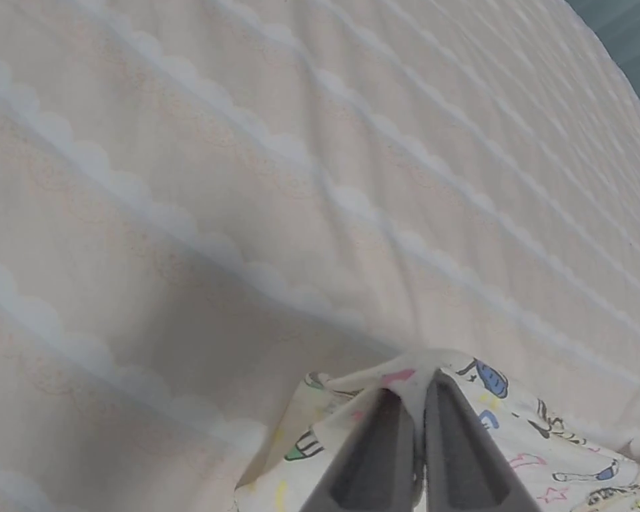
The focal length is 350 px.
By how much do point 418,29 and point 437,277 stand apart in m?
0.265

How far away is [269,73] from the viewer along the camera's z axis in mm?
224

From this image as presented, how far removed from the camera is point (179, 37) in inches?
7.99

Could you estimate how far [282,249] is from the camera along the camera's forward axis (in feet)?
0.671

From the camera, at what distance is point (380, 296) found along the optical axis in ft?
0.725

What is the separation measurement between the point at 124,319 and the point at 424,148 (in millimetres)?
239

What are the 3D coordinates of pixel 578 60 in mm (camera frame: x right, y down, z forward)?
(545, -420, 531)

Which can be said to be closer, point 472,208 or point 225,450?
point 225,450

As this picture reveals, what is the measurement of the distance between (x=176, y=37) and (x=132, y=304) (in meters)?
0.166

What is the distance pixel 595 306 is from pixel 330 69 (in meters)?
0.388

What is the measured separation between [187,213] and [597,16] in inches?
60.71

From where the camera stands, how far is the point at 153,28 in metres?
0.197

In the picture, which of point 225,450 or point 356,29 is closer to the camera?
point 225,450

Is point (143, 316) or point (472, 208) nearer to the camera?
point (143, 316)

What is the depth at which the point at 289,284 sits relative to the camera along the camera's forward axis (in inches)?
7.93

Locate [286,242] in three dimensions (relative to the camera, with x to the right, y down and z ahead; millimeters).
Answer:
(-19, -8, 206)

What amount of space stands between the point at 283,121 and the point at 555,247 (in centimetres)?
30.4

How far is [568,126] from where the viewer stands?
1.341 ft

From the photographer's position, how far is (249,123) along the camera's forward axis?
8.35 inches

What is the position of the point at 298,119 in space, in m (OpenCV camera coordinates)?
(-0.017, -0.090, 0.226)

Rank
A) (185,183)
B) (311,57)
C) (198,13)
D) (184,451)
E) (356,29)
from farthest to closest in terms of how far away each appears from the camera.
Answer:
1. (356,29)
2. (311,57)
3. (198,13)
4. (185,183)
5. (184,451)

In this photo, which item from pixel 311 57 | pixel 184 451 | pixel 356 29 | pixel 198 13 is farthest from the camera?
pixel 356 29

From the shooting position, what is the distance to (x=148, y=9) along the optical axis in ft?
0.646
